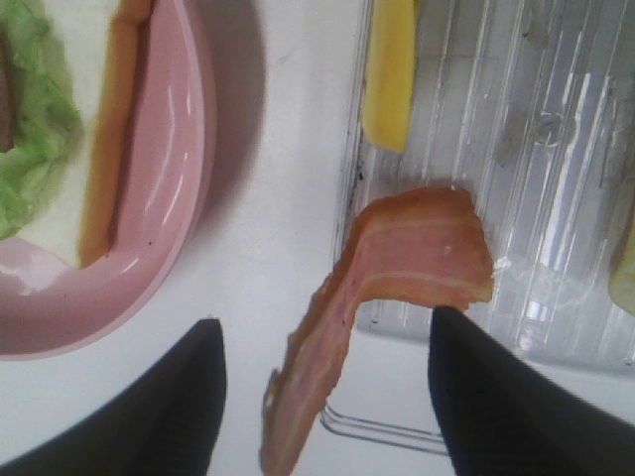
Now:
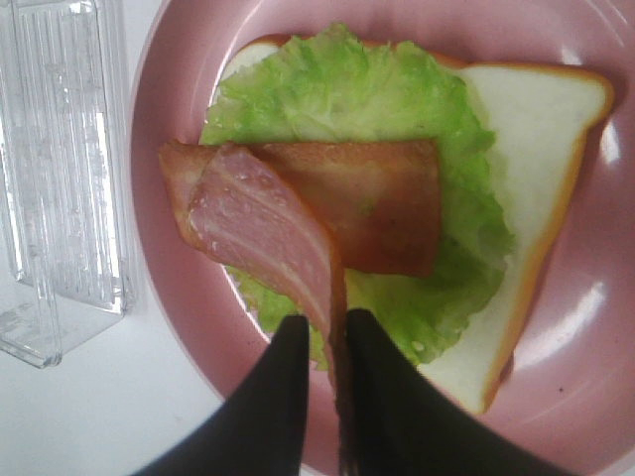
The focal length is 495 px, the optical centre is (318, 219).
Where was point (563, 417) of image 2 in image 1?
[147, 263]
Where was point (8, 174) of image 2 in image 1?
out of view
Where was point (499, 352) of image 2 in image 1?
[84, 213]
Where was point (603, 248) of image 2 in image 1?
[162, 126]
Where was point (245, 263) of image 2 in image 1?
out of view
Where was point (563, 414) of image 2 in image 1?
[148, 260]
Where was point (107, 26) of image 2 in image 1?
out of view
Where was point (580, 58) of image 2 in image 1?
out of view
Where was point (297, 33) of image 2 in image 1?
out of view
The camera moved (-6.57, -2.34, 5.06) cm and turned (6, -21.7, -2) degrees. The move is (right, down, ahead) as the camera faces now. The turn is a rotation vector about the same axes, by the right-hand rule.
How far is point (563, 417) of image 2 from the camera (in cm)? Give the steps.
In image 1: (147, 263)
Lens distortion: small
Without the rotation = (147, 263) rotated by (-6, 21.7, 2) degrees = (338, 310)
Parallax in x = 338 − 563 = -225 px
Pixels from centre = 338 − 318 = 20 px
Depth = (focal length × move right − pixels from centre × move ahead) ÷ parallax = (495 × (-6.57) − 20 × 5.06) ÷ (-225) = (-3252.15 − 101.2) ÷ (-225) = -3353.35 ÷ (-225) = 14.9 cm
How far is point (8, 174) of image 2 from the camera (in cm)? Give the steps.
In image 1: out of view, so can't triangulate
Depth by eye ≈ 31.2 cm
